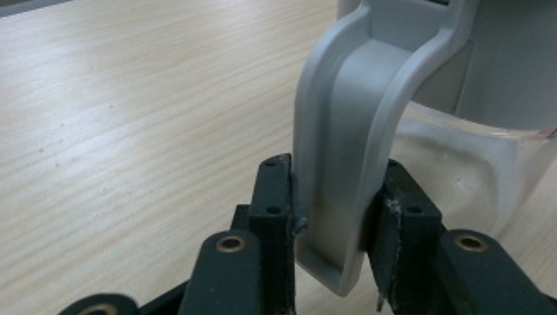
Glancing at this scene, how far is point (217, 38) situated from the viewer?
0.286 meters

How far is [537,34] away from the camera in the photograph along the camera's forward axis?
6.5 centimetres

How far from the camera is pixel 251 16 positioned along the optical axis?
0.314 meters

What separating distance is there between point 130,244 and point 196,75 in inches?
5.11

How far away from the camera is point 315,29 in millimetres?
287

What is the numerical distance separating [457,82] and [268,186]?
46 millimetres

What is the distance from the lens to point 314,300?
0.128 m

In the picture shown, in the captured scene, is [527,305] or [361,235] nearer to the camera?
[527,305]

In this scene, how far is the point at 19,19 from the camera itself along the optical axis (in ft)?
1.089

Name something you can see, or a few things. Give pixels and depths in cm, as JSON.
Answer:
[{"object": "grey handle", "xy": [346, 166], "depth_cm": 7.9}]

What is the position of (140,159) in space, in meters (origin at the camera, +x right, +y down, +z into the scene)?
(-0.069, 0.001, 0.188)

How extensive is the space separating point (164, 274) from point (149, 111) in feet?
0.361

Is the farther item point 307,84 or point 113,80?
point 113,80

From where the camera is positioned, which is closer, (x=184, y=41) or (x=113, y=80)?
(x=113, y=80)

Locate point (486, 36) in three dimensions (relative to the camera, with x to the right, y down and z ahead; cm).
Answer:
(4.0, -2.3, 6.9)

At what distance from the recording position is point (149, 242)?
0.152 m

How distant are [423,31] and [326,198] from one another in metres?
0.041

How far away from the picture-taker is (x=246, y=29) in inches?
11.56
